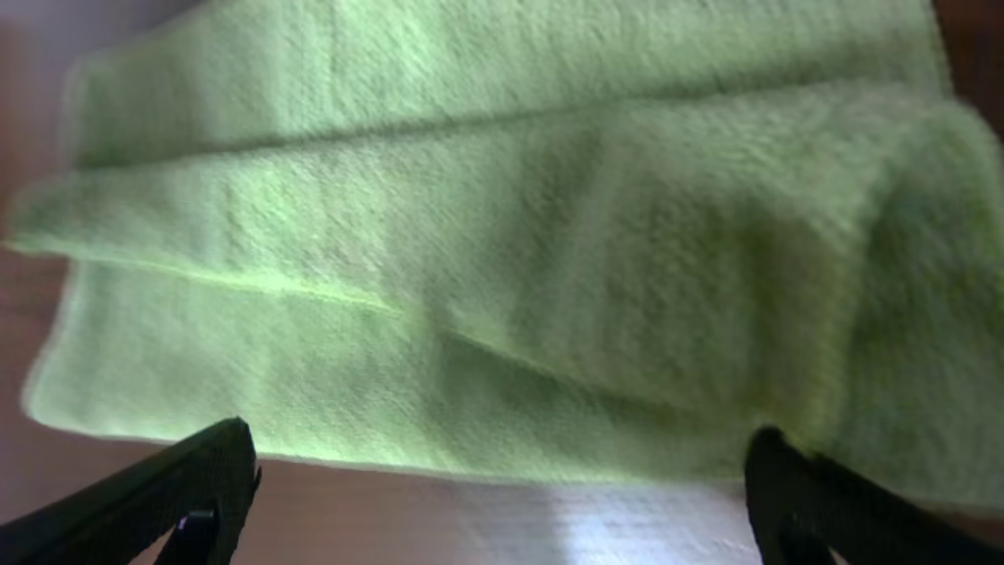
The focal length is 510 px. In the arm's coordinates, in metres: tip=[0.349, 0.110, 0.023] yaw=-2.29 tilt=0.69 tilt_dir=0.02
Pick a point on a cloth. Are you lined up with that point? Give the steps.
Cloth: at (507, 240)
Spot straight below the gripper: (552, 437)
Offset right in the image ≈ -0.010 m
Offset up in the image ≈ 0.046 m
Image right, in the arm's axes = (cos(yaw), sin(yaw)) = (cos(-2.29), sin(-2.29)) = (-0.659, -0.752)
Image up, in the arm's axes = (-sin(yaw), cos(yaw)) = (0.752, -0.659)
Move = offset right × image right + offset up × image up = -0.010 × (-0.659, -0.752) + 0.046 × (0.752, -0.659) = (0.041, -0.023) m
New position = tip + move = (0.349, 0.110) + (0.041, -0.023) = (0.390, 0.087) m
Length of the move = √(0.041² + (-0.023)²) = 0.047 m
Lined up (within 0.02 m)? 0.047 ≥ 0.02, so no
